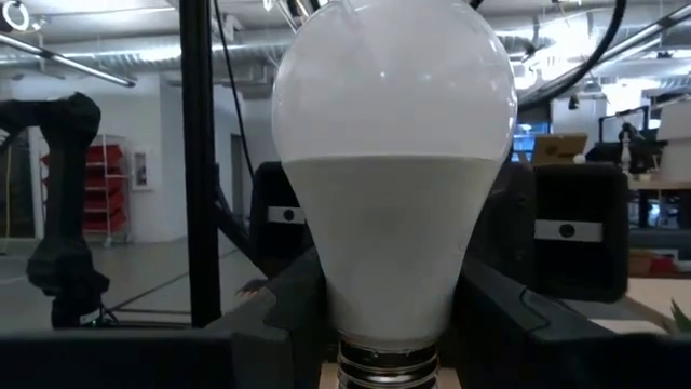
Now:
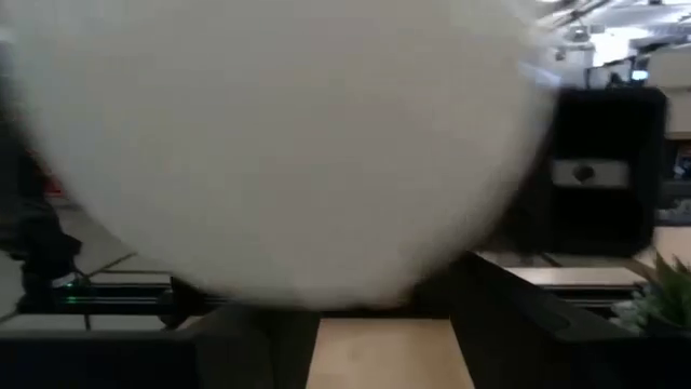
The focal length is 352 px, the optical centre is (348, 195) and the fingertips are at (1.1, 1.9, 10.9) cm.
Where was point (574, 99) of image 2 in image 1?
[550, 175]
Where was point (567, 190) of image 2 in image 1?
[551, 242]
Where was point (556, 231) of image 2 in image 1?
[546, 278]
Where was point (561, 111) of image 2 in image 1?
[541, 182]
